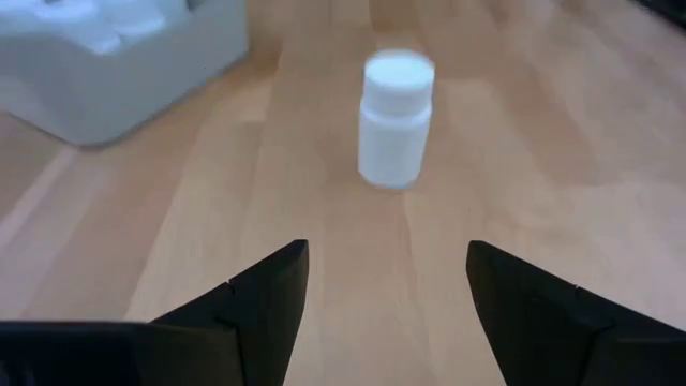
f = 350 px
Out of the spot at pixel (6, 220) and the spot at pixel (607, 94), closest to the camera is the spot at pixel (6, 220).
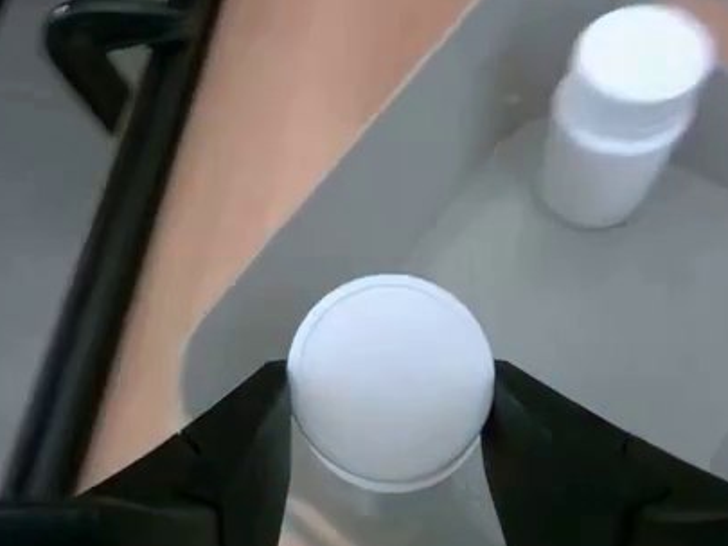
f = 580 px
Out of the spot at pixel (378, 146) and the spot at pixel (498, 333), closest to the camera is the spot at pixel (378, 146).
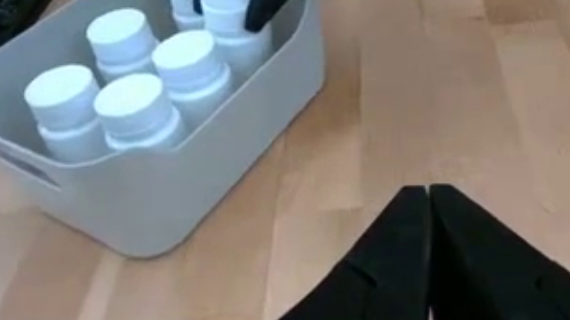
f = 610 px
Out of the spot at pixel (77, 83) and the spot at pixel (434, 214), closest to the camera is the spot at pixel (434, 214).
